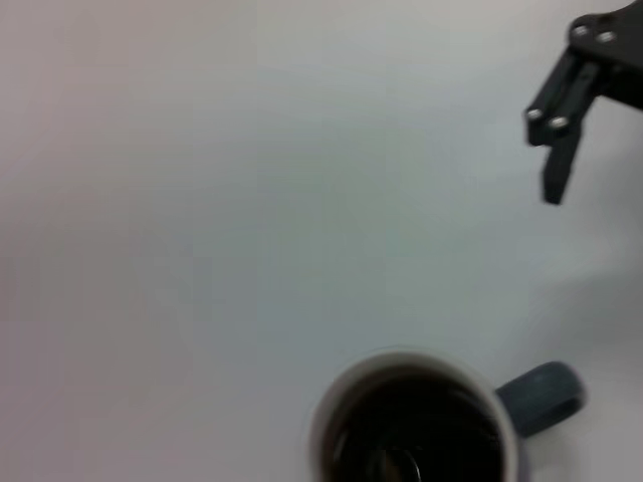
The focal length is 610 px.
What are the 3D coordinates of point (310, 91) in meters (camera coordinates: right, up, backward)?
(-0.003, 0.104, -0.421)

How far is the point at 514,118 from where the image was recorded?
0.37 meters

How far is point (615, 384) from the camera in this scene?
294 mm

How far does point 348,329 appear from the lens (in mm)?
341

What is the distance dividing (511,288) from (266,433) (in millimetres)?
152

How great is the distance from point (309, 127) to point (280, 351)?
153 mm

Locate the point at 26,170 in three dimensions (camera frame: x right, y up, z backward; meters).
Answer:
(-0.215, 0.055, -0.460)

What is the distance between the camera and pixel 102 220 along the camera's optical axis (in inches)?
16.62

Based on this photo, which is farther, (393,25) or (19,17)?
(19,17)

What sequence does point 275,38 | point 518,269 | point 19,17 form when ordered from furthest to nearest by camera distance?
point 19,17
point 275,38
point 518,269

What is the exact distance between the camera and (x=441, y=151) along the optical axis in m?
0.37

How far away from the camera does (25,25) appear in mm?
534

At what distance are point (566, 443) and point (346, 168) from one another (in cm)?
19.8

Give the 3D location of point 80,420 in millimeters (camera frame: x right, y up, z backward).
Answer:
(-138, -104, -364)

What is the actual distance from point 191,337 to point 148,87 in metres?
0.21

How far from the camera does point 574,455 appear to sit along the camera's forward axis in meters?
0.29

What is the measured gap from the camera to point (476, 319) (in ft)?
1.06

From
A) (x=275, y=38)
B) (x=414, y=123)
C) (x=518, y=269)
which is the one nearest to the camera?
(x=518, y=269)

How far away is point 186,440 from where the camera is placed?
341 mm

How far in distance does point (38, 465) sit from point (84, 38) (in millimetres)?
333

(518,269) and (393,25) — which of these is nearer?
(518,269)

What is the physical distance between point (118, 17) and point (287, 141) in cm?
21.0

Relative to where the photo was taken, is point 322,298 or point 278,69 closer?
point 322,298
